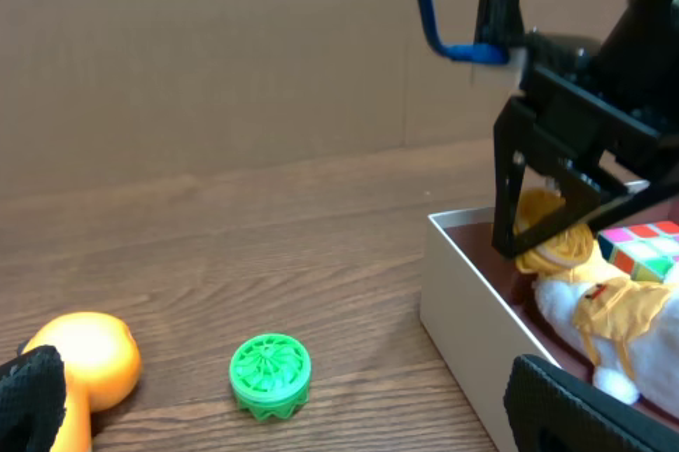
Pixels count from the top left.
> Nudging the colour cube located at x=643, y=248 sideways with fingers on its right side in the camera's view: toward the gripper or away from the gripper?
Toward the gripper.
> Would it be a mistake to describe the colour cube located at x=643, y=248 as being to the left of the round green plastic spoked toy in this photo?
Yes.
